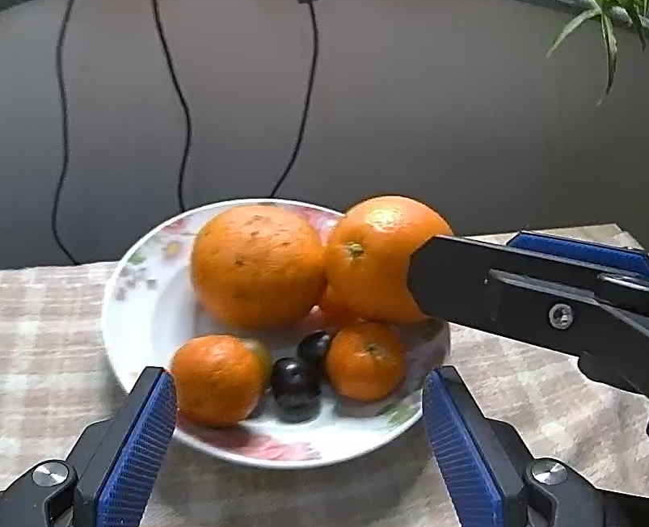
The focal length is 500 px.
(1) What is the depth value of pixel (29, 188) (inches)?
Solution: 15.2 in
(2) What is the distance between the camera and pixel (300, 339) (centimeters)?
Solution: 26.9 cm
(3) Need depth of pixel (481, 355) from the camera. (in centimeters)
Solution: 28.7 cm
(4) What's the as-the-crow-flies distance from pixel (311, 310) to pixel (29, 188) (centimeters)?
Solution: 30.3 cm
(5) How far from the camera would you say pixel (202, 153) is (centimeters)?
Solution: 41.1 cm
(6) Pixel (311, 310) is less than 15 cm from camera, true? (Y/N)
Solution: N
